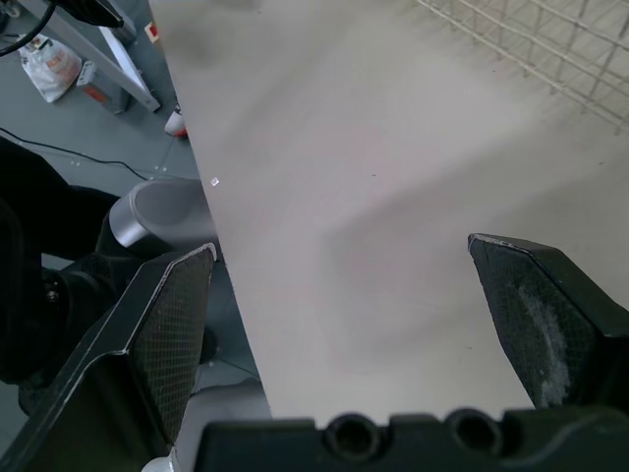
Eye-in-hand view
**distance camera point [105, 336]
(in m) Digits only.**
0.062

**whats closer to the camera point [285, 18] or point [108, 292]**
point [285, 18]

**I need to know which is nearer the camera, point [18, 328] or point [340, 265].**
point [340, 265]

**distance camera point [577, 29]
(in m) Digits only.**
0.169

**From where this photo was taken, how far away is point [529, 222], in m? Digits only.**
0.151

**Straight-line distance, point [108, 292] to point [340, 265], in m? Digits only.**
0.241

